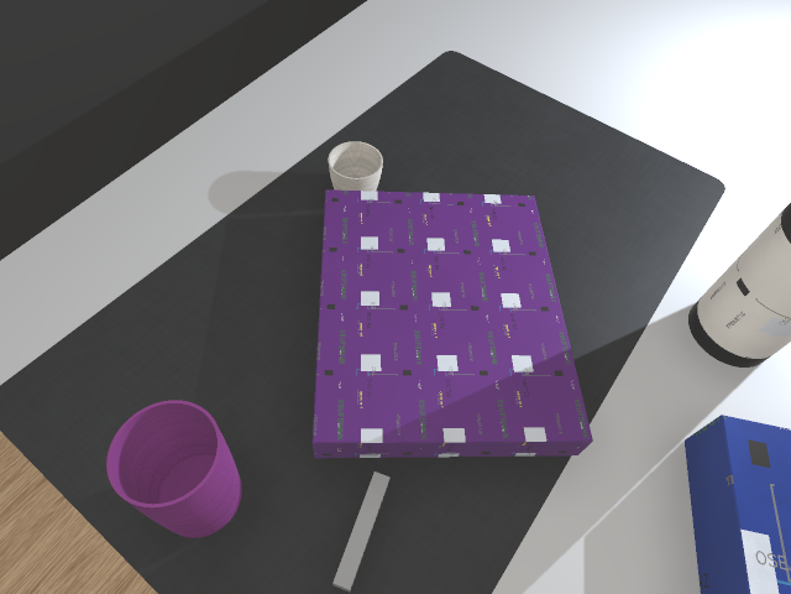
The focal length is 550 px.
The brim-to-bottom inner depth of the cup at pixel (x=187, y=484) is 80 mm.
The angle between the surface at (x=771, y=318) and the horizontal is 90°.
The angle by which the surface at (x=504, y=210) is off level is 0°.
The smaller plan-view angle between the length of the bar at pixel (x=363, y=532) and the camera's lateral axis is 71°.
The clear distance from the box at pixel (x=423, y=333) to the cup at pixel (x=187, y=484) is 48 mm.
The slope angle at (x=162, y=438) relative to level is 89°.
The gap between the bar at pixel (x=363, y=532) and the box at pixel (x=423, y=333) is 12 mm.
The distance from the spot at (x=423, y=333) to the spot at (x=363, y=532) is 138 mm.
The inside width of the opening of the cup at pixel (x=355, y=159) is 46 mm.
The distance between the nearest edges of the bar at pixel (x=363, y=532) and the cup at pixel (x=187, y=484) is 73 mm.
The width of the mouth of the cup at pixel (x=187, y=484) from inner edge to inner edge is 53 mm.
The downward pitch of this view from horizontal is 56°.
